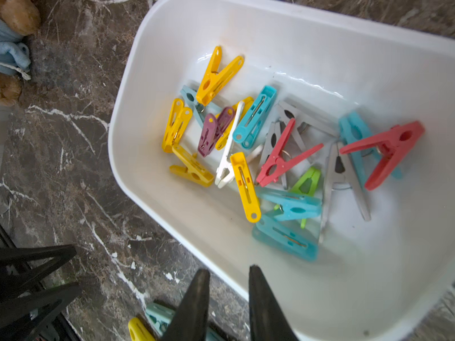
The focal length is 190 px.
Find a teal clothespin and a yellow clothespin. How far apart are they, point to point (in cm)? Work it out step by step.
Teal clothespin: at (294, 240), depth ≈ 15.9 cm
Yellow clothespin: at (242, 175), depth ≈ 16.2 cm
Offset across the image ≈ 6.6 cm
Depth offset = 16.2 - 15.9 = 0.3 cm
Straight-line distance = √(offset across the image² + depth offset²) = √(6.6² + 0.3²) = 6.6 cm
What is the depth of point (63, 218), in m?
0.334
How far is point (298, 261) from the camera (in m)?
0.167
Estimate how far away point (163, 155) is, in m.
0.224
